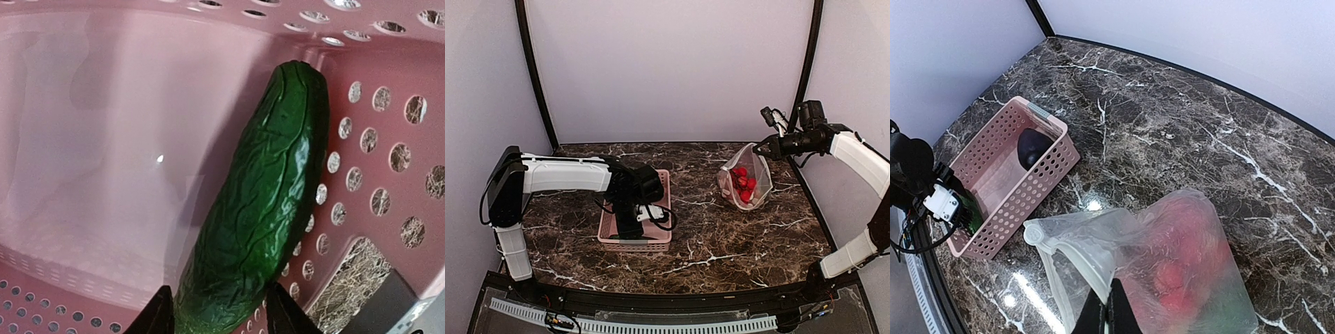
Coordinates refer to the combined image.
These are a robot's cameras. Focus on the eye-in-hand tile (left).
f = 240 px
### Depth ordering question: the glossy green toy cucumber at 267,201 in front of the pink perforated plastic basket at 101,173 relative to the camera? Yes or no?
Yes

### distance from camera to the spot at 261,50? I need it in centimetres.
About 9.1 cm

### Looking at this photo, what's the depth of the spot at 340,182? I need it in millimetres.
About 80 mm

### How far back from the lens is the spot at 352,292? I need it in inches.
About 6.3 in

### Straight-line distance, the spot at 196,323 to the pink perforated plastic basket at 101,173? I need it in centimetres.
About 8.3 cm

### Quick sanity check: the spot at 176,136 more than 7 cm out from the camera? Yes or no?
Yes

